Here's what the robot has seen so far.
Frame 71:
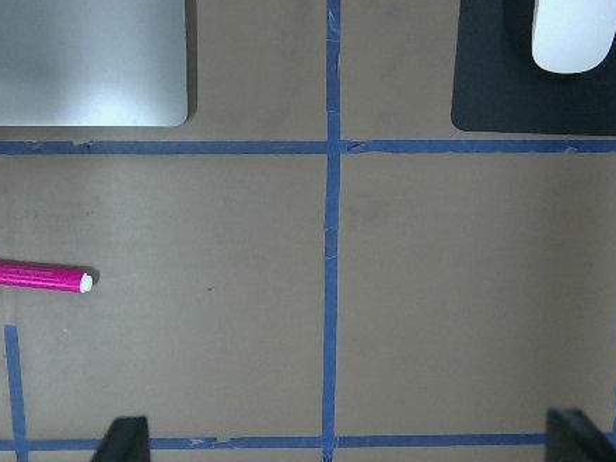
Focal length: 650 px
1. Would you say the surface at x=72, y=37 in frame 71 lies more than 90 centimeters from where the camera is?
No
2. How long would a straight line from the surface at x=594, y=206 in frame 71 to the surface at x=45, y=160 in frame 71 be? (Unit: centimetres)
41.5
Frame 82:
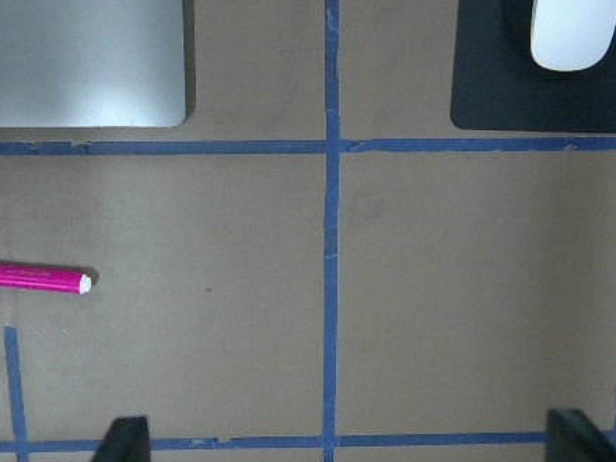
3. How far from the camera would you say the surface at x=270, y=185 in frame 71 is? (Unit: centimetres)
48.8
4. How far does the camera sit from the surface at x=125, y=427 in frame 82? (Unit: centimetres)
14.0
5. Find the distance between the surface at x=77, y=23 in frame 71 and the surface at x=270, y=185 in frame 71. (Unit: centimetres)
17.9
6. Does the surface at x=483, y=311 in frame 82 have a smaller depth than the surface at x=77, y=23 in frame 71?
No
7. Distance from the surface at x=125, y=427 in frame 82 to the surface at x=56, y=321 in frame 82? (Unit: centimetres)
39.8
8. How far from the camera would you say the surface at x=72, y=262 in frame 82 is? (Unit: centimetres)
49.4
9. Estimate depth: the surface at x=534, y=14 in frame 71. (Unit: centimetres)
45.3
